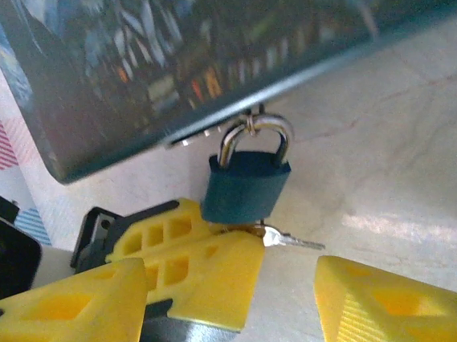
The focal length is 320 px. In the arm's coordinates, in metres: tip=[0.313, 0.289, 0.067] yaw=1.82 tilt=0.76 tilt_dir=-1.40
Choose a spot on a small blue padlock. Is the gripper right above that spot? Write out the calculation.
Small blue padlock: pixel (246, 185)
Spot straight below the gripper: (321, 199)
Offset right in the picture ≈ -0.004 m
Offset up in the picture ≈ 0.023 m
Picture right, in the arm's axes = (cos(yaw), sin(yaw)) = (cos(1.82), sin(1.82)) = (-0.247, 0.969)
Picture up, in the arm's axes = (-sin(yaw), cos(yaw)) = (-0.969, -0.247)
Move = offset right × picture right + offset up × picture up = -0.004 × (-0.247, 0.969) + 0.023 × (-0.969, -0.247) = (-0.021, -0.010) m
Goal = tip + move = (0.313, 0.289) + (-0.021, -0.010) = (0.292, 0.279) m
Distance to move = √((-0.021)² + (-0.010)²) = 0.023 m
Lined up (within 0.02 m)? 0.023 ≥ 0.02, so no
